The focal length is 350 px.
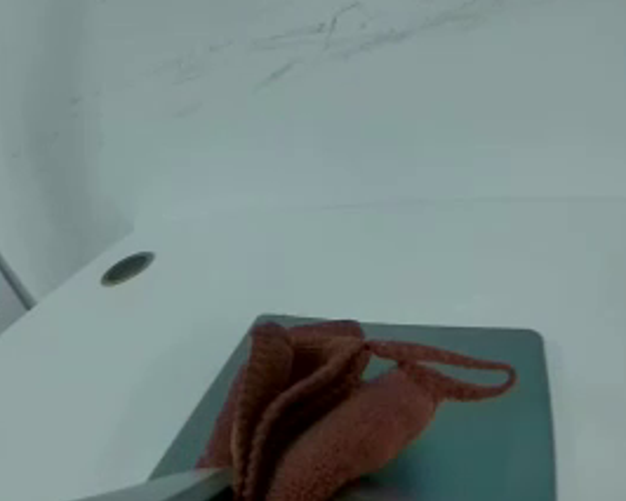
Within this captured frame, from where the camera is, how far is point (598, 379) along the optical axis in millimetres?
127

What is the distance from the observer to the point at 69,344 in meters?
0.26

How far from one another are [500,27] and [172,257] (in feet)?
1.16

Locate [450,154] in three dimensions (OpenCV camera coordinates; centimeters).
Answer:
(11.5, -8.2, 29.1)

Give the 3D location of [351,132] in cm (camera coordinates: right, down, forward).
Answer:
(3.5, -10.5, 31.6)

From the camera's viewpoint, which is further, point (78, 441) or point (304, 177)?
point (304, 177)

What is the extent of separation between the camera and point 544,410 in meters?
0.11

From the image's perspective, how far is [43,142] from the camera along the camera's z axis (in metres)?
0.49

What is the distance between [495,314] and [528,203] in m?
0.14

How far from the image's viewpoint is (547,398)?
117 millimetres

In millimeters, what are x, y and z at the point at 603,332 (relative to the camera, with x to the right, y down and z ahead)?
(143, 36, 146)

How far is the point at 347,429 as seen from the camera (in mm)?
91

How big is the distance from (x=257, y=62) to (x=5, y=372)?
1.223 ft

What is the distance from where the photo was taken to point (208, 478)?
0.08 m

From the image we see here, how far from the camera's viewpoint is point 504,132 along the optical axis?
26.6 cm

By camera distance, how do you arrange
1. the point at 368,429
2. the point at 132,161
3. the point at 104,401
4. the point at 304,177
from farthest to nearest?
the point at 132,161, the point at 304,177, the point at 104,401, the point at 368,429

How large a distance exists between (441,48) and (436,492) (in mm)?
287

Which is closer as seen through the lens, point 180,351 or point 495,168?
point 180,351

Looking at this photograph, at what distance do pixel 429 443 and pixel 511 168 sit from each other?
0.24 metres

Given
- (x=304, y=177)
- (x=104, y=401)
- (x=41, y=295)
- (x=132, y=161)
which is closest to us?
(x=104, y=401)

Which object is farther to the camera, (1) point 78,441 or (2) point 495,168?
(2) point 495,168

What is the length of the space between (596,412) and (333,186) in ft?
0.92

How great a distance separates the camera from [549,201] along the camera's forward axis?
26.3 centimetres
